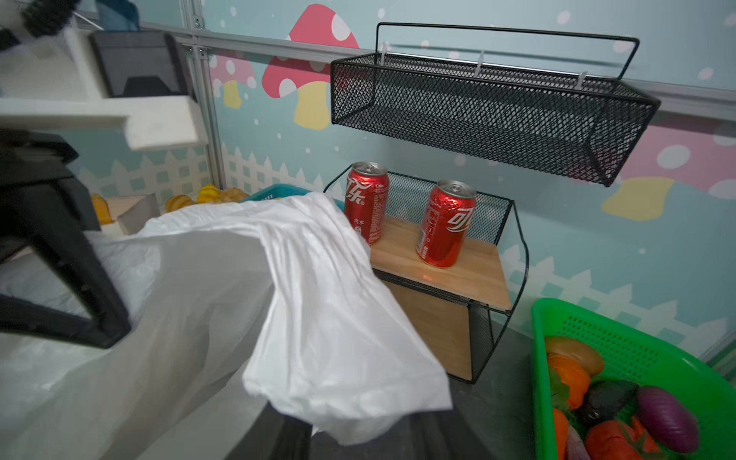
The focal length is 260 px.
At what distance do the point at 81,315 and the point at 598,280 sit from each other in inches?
26.46

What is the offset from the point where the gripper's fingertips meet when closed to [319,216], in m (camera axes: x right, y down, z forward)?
(-0.019, -0.052, 0.028)

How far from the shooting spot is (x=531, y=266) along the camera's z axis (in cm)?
51.6

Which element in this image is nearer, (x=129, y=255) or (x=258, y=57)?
(x=129, y=255)

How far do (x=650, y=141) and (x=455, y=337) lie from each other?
1.354 ft

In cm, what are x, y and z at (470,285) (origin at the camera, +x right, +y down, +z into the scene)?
(15.6, 8.8, 37.1)

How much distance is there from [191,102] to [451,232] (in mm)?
319

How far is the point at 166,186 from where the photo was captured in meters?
0.741

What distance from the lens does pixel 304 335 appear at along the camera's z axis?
0.079 m

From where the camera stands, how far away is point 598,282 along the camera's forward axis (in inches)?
18.54

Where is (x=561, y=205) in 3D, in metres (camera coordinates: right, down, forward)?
(0.355, -0.025, 0.456)

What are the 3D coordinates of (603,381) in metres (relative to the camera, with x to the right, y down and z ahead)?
(0.401, 0.251, 0.427)

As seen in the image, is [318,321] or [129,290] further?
[129,290]

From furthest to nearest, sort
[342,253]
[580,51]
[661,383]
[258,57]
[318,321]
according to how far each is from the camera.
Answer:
1. [258,57]
2. [661,383]
3. [580,51]
4. [342,253]
5. [318,321]

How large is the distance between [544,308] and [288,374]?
0.552m

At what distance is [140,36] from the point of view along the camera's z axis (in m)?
0.110

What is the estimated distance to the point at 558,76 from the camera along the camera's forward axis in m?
0.365

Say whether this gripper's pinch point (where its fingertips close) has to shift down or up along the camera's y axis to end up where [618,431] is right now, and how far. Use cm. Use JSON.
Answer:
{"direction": "down", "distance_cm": 20.3}

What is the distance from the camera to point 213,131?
2.576 ft

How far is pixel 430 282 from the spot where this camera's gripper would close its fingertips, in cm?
29.4

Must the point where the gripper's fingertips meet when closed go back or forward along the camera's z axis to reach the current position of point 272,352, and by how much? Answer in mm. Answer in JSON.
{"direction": "back", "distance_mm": 20}

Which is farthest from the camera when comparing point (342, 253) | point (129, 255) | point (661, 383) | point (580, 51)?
point (661, 383)

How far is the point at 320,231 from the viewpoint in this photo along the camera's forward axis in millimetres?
111

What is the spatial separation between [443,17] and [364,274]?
1.654 feet

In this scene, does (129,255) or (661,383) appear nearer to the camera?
(129,255)

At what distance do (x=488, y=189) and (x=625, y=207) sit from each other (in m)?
0.202

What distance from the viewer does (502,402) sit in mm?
408
